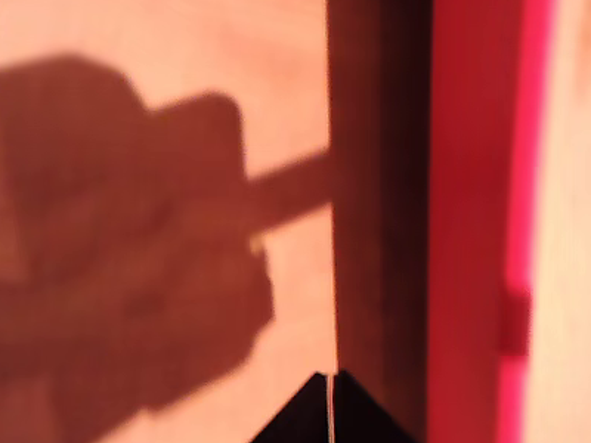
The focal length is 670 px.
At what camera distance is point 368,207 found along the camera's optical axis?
17.3 cm

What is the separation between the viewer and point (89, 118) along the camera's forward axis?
0.13m

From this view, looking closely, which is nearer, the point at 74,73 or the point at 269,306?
the point at 74,73

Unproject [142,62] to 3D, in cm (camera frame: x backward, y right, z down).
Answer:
(-13.3, -3.0, -3.1)

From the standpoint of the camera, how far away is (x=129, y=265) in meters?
0.14

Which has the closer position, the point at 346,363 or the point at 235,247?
the point at 235,247

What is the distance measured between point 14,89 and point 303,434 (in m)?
0.08

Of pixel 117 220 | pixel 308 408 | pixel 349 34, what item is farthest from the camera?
pixel 349 34

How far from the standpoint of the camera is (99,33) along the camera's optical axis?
0.417 ft

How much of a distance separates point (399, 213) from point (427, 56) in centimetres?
4.1

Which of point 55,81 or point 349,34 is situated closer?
point 55,81

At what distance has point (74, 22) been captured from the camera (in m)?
0.12

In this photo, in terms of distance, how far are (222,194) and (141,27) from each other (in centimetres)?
3.8

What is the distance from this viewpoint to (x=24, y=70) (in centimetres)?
12.1

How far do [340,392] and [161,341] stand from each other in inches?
1.89

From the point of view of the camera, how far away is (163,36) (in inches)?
5.27

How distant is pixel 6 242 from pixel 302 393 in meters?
0.06

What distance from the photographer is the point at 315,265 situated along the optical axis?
16.6cm

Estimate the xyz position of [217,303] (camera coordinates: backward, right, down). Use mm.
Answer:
(-154, -18, 19)

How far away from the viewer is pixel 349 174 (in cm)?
16.7

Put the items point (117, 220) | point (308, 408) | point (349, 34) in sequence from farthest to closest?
point (349, 34) → point (117, 220) → point (308, 408)

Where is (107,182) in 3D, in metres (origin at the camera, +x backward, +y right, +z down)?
(-0.134, -0.037, -0.008)

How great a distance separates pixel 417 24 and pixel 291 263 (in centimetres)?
6.8
